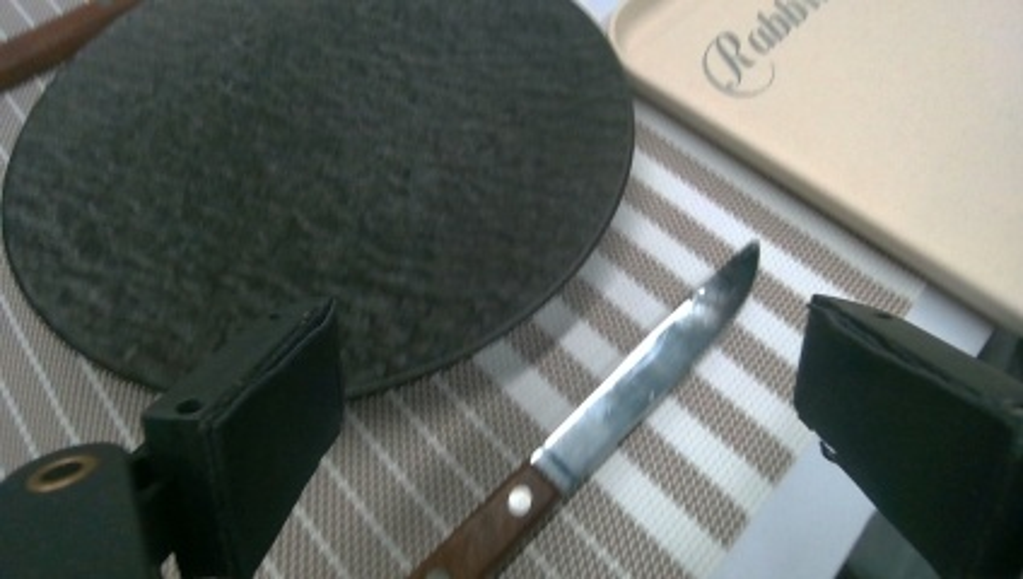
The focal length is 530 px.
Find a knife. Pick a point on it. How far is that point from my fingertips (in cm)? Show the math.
Where the fingertips would meet: pixel (557, 324), depth ≈ 11.4 cm
Knife: pixel (628, 399), depth ≈ 15.4 cm
Ahead = object depth - fingertip depth = 15.4 - 11.4 = 4.0 cm
Right of the fingertips ≈ 2.5 cm
Down from the fingertips ≈ 2.5 cm
Distance = sqrt(ahead^2 + right^2 + down^2) = sqrt(4.0^2 + 2.5^2 + 2.5^2) = 5.3 cm
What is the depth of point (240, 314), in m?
0.154
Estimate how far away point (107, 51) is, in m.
0.196
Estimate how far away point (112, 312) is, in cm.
14.9
